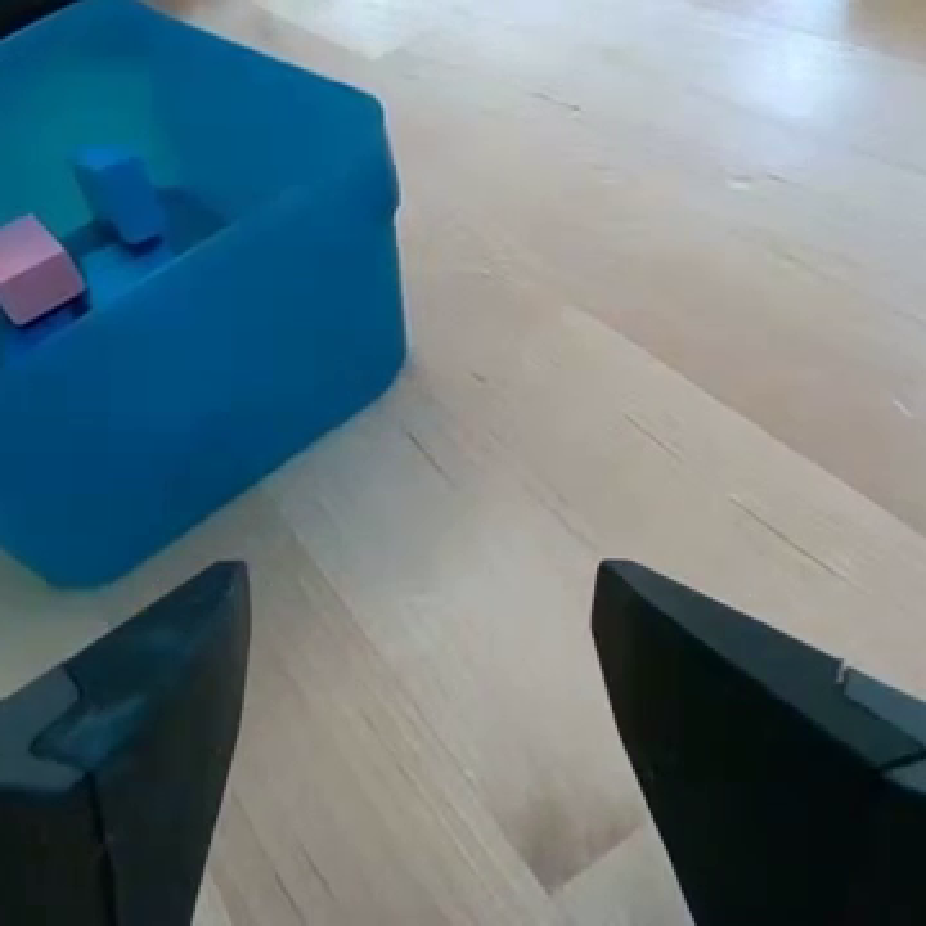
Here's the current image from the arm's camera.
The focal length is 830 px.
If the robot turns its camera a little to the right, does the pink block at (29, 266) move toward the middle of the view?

no

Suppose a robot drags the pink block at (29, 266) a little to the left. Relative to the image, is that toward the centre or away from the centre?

away from the centre

